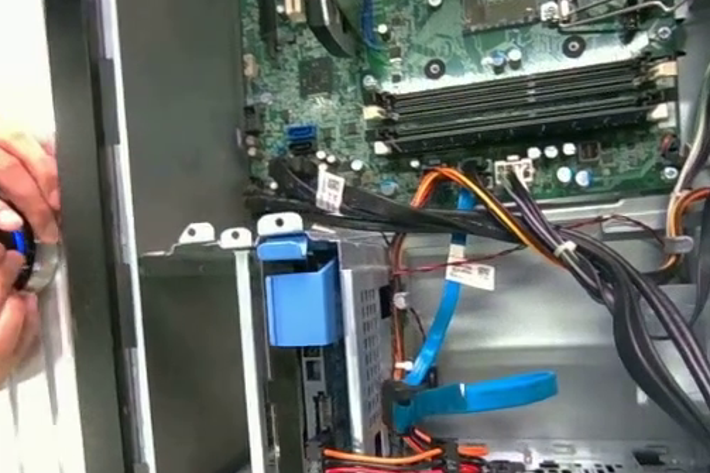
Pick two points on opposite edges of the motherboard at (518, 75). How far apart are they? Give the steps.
True size ≈ 24.1 cm
Edge pixels: (244, 75), (675, 75)
Size in pixels = 675 − 244 = 431 px
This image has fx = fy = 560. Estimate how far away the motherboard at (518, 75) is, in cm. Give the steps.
Distance = focal length × true size ÷ size in pixels = 560 × 24.1 ÷ 431 = 31.3 cm
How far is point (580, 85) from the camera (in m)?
0.29
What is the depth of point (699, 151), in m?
0.28
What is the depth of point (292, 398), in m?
0.21
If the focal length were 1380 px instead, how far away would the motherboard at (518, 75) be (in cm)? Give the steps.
Distance = focal length × true size ÷ size in pixels = 1380 × 24.1 ÷ 431 = 77.2 cm
